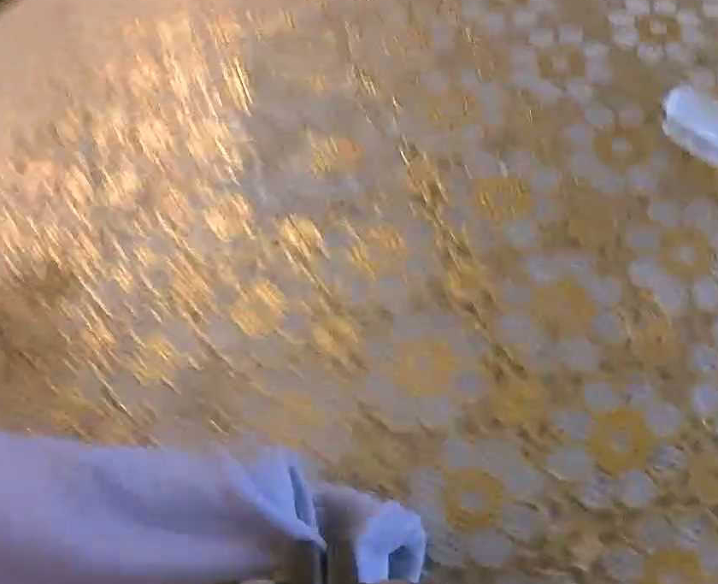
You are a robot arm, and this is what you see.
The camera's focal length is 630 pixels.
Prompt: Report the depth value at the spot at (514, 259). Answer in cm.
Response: Estimated at 18.6 centimeters.

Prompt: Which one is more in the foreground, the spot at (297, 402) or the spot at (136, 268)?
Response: The spot at (297, 402) is nearer the lens.

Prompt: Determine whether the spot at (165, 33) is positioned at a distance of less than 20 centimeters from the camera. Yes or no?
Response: No.

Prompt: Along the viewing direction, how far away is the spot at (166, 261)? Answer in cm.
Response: Roughly 23.2 centimeters.

